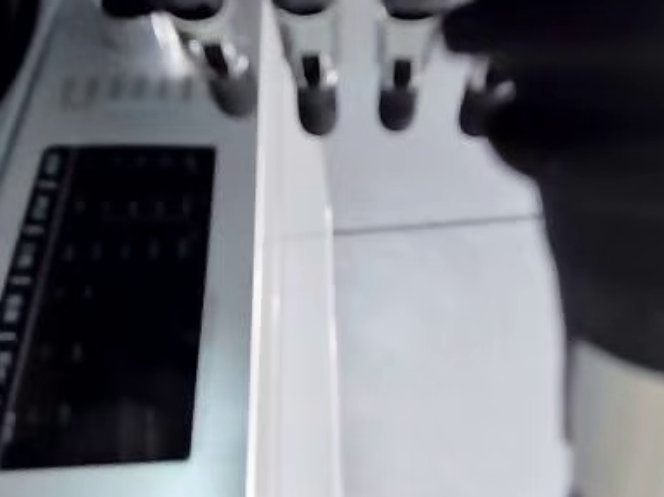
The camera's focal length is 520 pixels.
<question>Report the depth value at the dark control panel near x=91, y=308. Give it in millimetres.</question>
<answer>~232 mm</answer>
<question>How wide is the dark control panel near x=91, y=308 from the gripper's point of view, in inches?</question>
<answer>~3.5 in</answer>
